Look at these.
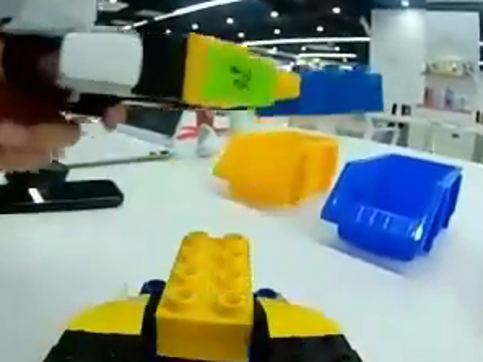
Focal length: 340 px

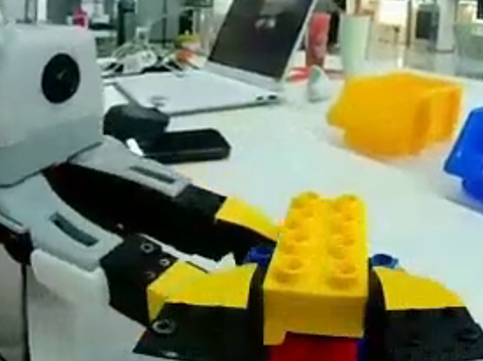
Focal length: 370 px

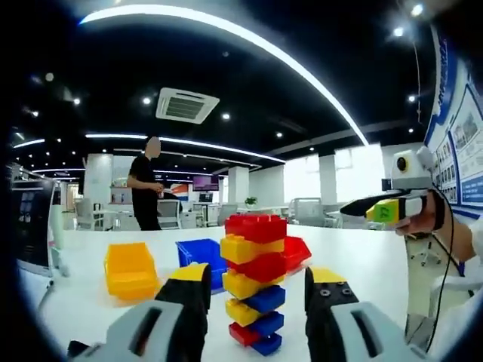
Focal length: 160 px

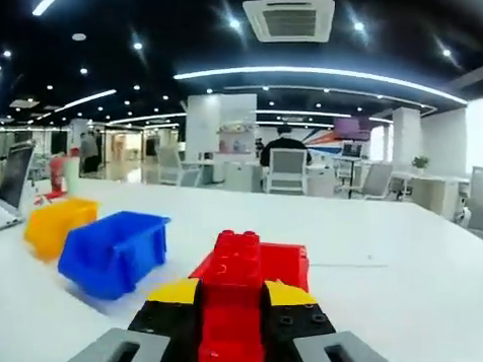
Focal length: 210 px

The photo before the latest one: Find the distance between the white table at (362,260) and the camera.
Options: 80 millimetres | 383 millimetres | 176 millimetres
383 millimetres

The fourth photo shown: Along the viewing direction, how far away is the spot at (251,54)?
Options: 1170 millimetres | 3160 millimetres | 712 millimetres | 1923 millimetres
3160 millimetres

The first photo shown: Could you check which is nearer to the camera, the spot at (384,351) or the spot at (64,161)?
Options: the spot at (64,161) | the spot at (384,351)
the spot at (384,351)

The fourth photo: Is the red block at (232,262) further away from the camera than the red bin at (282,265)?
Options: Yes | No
No

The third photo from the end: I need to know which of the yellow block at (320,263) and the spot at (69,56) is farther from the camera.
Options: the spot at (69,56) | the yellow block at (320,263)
the spot at (69,56)

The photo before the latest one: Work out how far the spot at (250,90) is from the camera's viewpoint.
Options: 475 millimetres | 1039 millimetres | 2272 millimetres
2272 millimetres

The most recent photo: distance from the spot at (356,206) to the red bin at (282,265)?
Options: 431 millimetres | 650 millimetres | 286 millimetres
650 millimetres

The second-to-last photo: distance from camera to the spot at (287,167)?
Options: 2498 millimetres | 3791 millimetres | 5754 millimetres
5754 millimetres

